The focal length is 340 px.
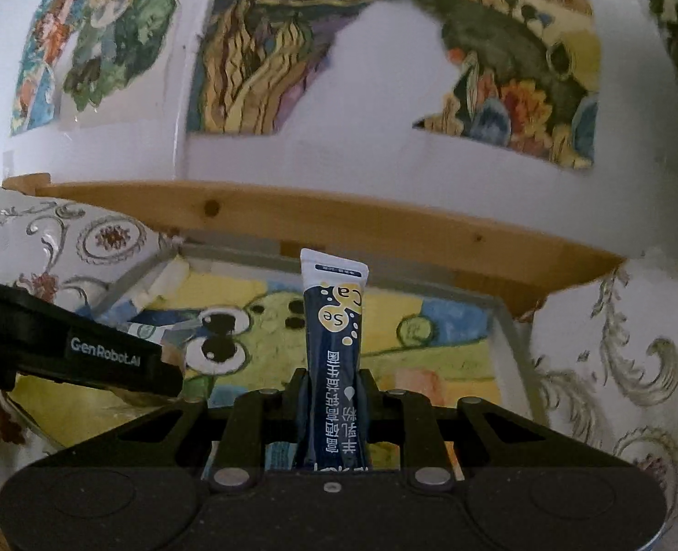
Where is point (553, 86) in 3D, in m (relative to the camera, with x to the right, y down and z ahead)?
(0.267, -0.240, 0.319)

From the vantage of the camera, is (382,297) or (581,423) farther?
(382,297)

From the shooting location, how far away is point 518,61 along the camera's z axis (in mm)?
318

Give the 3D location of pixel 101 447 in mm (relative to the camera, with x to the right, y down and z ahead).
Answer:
(-51, 36, 54)

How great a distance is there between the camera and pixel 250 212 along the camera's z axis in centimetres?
35.6

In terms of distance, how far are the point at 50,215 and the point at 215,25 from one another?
1.057 ft

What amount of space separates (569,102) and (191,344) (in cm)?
50.3

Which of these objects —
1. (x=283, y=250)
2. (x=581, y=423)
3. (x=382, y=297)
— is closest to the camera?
(x=581, y=423)

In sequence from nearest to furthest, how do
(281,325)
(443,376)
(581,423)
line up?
1. (581,423)
2. (443,376)
3. (281,325)

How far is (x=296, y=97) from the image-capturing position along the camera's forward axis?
37.6 centimetres

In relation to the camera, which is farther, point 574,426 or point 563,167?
point 563,167

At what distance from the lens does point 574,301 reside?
0.25 metres

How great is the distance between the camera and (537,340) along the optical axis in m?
0.25

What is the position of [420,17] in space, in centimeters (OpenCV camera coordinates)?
(10.0, -31.6, 32.3)

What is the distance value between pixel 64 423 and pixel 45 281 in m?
0.15

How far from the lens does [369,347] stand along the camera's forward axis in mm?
285

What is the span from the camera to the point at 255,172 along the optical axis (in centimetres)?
41.0

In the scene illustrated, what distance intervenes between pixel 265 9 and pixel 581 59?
41.6cm

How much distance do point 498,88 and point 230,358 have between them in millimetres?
411

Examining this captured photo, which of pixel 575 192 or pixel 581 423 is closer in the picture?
pixel 581 423

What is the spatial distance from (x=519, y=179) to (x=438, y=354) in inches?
9.55

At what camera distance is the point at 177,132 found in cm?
40.4

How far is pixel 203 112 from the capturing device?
39.2 cm
